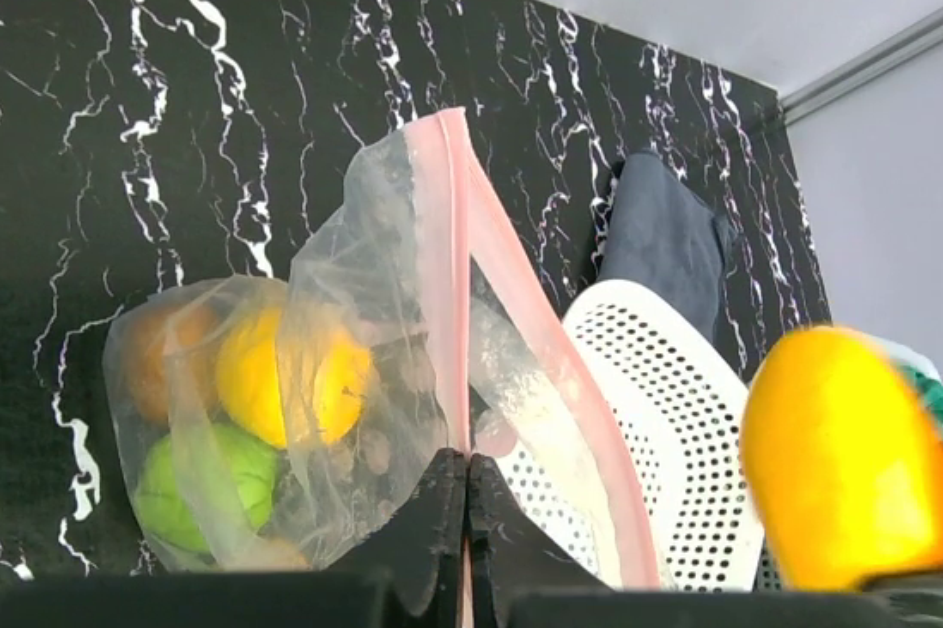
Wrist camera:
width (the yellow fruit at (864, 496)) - 5.3cm
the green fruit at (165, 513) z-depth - 33.1cm
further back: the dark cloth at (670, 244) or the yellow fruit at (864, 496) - The dark cloth
